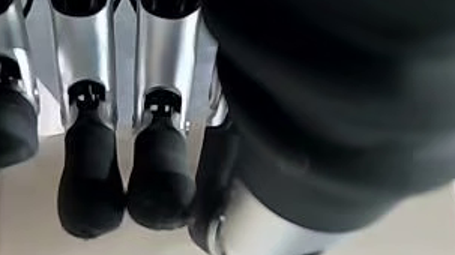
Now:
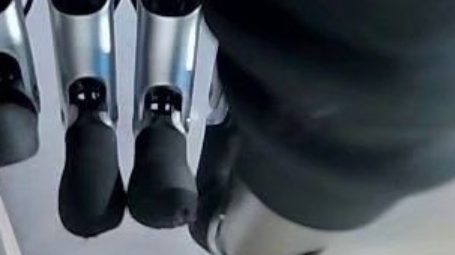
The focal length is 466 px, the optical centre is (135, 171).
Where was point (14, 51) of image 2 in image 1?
on the gripper
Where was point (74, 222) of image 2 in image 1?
on the gripper
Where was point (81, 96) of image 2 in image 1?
on the gripper
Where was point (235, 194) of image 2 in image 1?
on the gripper
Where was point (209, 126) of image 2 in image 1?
on the gripper
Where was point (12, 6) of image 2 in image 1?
on the gripper
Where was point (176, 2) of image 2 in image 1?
on the gripper
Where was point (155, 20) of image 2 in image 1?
on the gripper
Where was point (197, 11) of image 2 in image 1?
on the gripper
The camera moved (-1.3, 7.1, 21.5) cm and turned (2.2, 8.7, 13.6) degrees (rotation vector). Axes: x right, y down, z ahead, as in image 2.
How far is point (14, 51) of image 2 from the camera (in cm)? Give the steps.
Same point in image 1: it moves with the camera, so can't triangulate
Depth by eye: about 13.2 cm
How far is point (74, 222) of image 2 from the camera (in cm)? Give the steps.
Same point in image 1: it moves with the camera, so can't triangulate
Depth by eye: about 13.4 cm
